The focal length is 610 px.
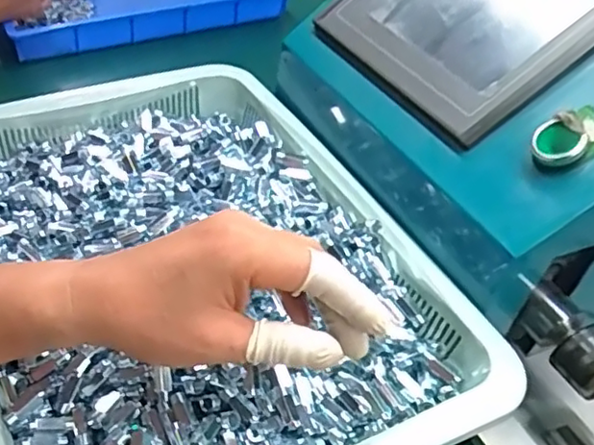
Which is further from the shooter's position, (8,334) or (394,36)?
(394,36)

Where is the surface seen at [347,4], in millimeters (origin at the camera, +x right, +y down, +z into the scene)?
(36, -176, 551)

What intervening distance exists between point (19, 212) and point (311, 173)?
0.802 feet

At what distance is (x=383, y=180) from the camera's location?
21.47 inches

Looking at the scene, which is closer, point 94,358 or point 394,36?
point 94,358

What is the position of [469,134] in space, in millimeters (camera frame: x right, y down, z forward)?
(110, -55, 445)

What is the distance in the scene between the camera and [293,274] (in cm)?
28.4

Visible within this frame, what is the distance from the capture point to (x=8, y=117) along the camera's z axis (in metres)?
0.538

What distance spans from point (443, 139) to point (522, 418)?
8.38 inches

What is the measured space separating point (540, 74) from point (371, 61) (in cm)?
12.8

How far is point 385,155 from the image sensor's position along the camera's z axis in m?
0.564

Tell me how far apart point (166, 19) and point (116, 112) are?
0.368m

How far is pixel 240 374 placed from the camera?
14.61 inches

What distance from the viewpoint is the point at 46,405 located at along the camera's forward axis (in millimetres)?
339

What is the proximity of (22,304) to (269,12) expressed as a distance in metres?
0.787

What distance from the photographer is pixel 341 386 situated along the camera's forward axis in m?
0.401

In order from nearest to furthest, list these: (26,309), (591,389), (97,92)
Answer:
(26,309), (591,389), (97,92)

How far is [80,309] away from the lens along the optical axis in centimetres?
27.9

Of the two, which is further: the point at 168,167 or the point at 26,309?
the point at 168,167

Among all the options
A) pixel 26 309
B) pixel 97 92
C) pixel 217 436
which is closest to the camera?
pixel 26 309

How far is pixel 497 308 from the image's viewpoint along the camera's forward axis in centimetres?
45.1

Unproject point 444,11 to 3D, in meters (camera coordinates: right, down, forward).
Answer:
(0.103, -0.152, 0.505)

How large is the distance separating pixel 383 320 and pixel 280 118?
32.1 cm
